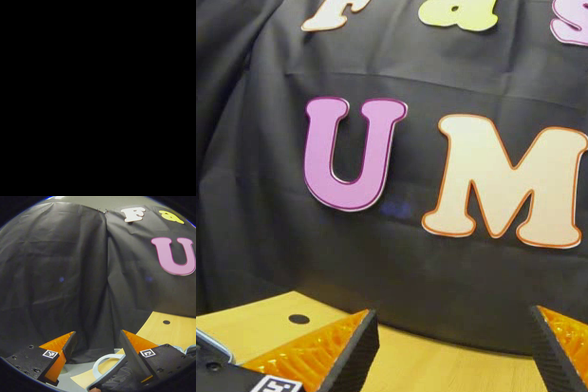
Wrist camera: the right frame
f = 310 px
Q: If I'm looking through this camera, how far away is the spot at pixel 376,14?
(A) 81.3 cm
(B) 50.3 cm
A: (A)
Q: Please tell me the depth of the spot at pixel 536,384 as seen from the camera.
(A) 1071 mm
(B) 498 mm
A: (B)
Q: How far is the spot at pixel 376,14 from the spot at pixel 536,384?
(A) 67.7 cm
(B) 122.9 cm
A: (B)
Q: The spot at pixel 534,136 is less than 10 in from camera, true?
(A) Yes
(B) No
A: (B)
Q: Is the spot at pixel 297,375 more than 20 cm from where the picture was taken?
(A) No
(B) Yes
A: (A)
